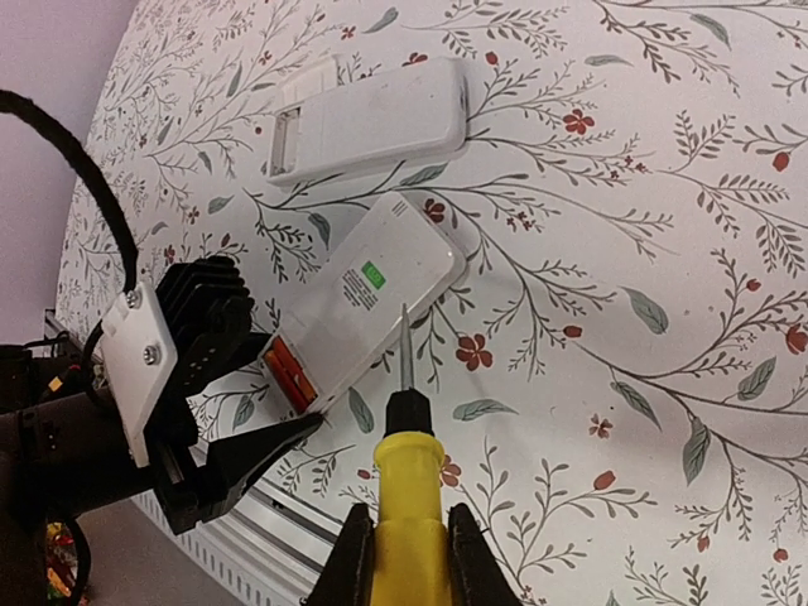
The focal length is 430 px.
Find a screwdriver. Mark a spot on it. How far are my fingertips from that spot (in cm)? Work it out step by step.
Where the fingertips would meet: at (411, 521), depth: about 9.3 cm
Screwdriver: at (410, 537), depth: about 7.8 cm
Forward = object depth - fingertip depth = 7.8 - 9.3 = -1.5 cm
Right of the fingertips: about 0.0 cm
Down from the fingertips: about -0.5 cm
Distance = sqrt(forward^2 + right^2 + down^2) = sqrt((-1.5)^2 + 0.0^2 + (-0.5)^2) = 1.6 cm
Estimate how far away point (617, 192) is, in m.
0.175
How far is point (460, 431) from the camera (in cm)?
20.4
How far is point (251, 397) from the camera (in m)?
0.274
